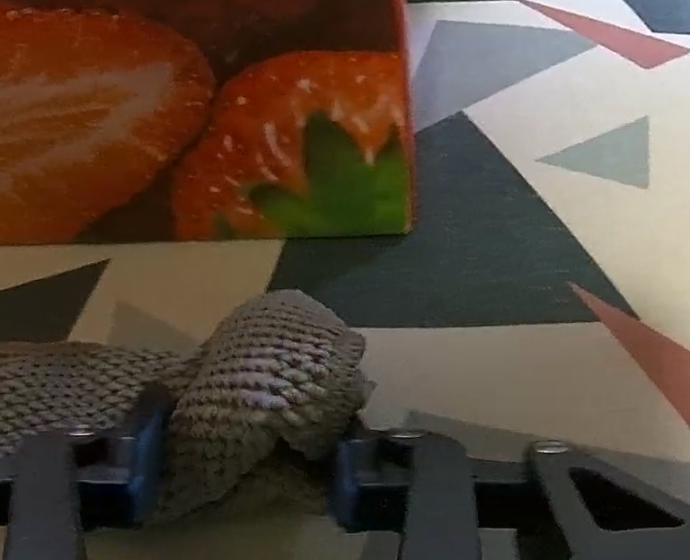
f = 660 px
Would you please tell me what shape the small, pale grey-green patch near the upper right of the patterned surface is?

It is a triangle.

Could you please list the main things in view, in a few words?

Strawberry-printed box, textured fabric, gripper jaws, geometric-patterned surface

Distance of the spot at pixel <428, 74> from the lens? No need to be exact. Reply in plain English.

The spot at pixel <428, 74> lies at roughly 13 inches from the camera.

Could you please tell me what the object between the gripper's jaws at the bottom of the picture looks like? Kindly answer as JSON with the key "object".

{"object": "bunched-up grey-brown knitted or woven fabric"}

Along the viewing direction, how far away is the table at <680, 176>? No need to be exact. Reply in plain English.

Along the camera's viewing axis, the table at <680, 176> is 10 inches out.

